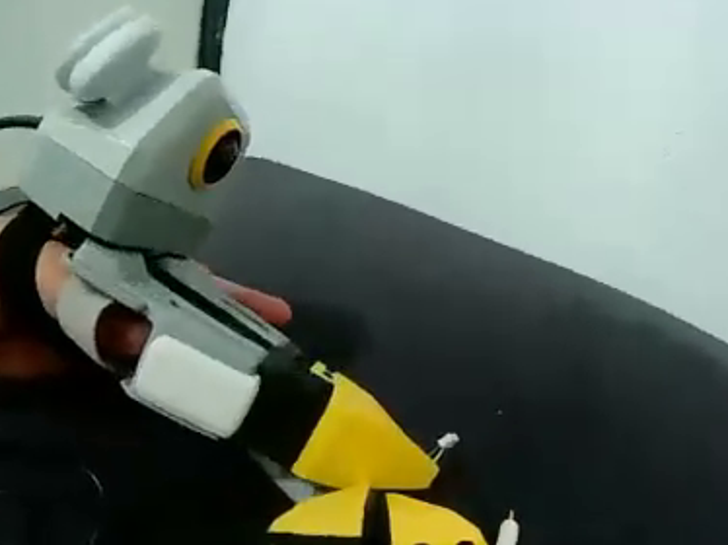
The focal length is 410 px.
Question: Which is farther away in this picture, the point at (627, 28) or the point at (191, 538)?
Answer: The point at (627, 28) is the more distant one.

Question: So how far away from us is the white plug seen at (507, 534) in this picture?
Answer: The white plug seen at (507, 534) sits about 112 millimetres away.

Question: Straight-line distance, the point at (483, 205) to the point at (193, 59)?
Answer: Approximately 704 millimetres.

Question: Which lies at a shorter distance from the camera: the point at (483, 205) or the point at (559, 401)?
Answer: The point at (559, 401) is closer.

Question: From where this photo was taken, how far away is the point at (203, 228)?
Answer: It's about 147 millimetres away.

